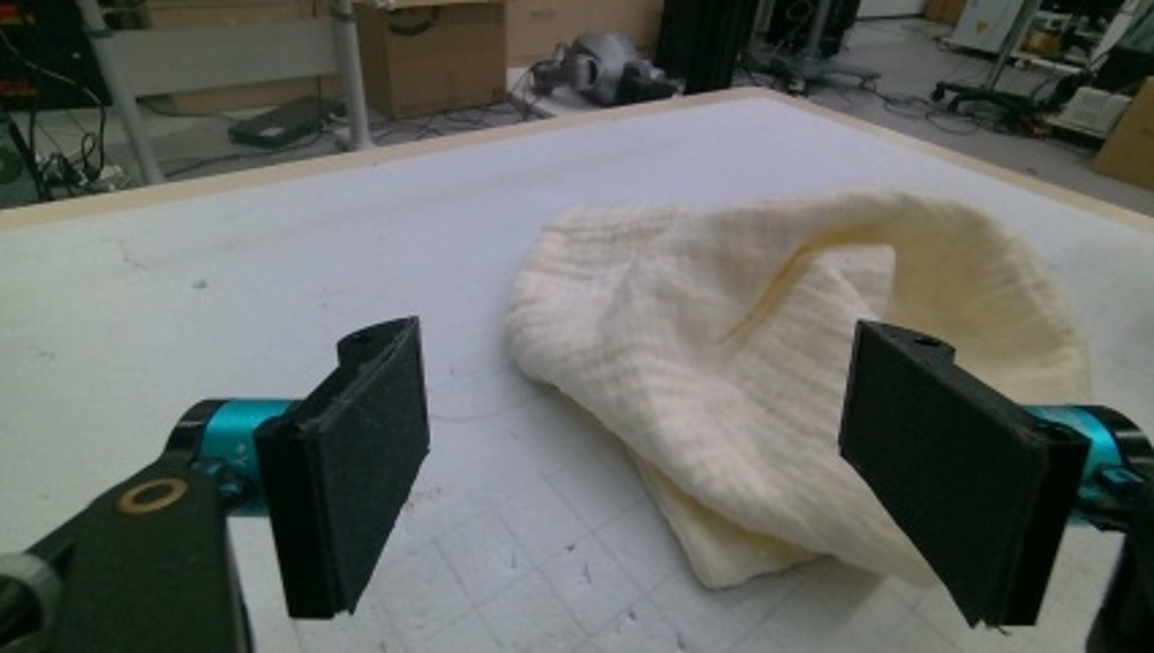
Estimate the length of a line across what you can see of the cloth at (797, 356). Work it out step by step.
Physical span ~ 11.5 cm
Endpoints: (793, 201), (803, 560)
Apparent span = sqrt((803 - 793)**2 + (560 - 201)**2) = 359 px
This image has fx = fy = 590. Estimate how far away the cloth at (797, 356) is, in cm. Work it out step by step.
Distance = focal length * physical span / apparent span = 590 * 11.5 / 359 = 18.9 cm
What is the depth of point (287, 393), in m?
0.21
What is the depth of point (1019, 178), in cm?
47.1
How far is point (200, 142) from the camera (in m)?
1.96
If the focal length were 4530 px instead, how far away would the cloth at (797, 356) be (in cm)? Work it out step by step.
Distance = focal length * physical span / apparent span = 4530 * 11.5 / 359 = 145.1 cm
